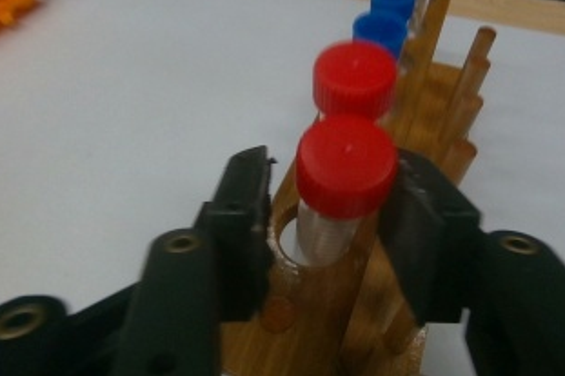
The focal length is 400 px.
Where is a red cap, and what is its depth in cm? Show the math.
Location: (347, 153)
Opposite edges: (346, 115), (346, 218)
Size in the image = 218 - 115 = 103 px
Physical size ≈ 1.8 cm
Depth = focal length · physical size / size in the image = 400 · 1.8 / 103 = 7.0 cm
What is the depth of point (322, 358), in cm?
9.8
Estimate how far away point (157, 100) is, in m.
0.287
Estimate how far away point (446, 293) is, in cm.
7.6
